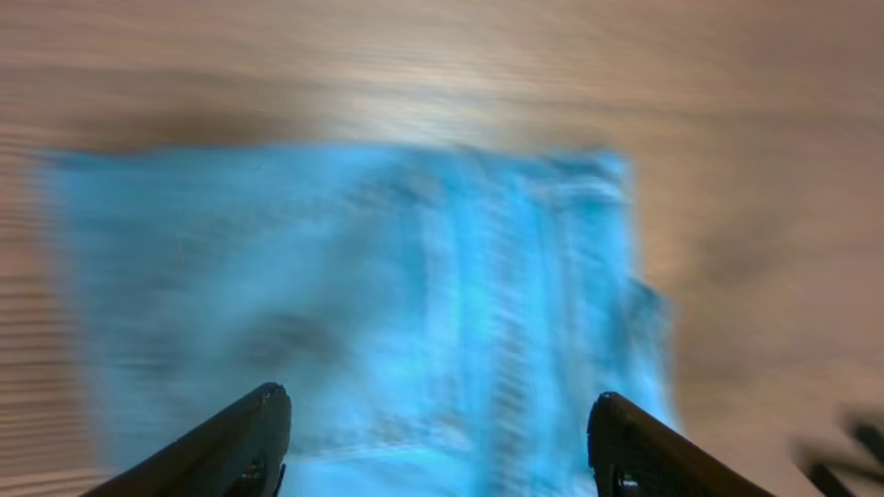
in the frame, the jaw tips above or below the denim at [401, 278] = Below
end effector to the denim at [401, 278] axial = 7 inches
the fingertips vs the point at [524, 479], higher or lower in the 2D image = Higher
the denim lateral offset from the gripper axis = Left: 1 inch
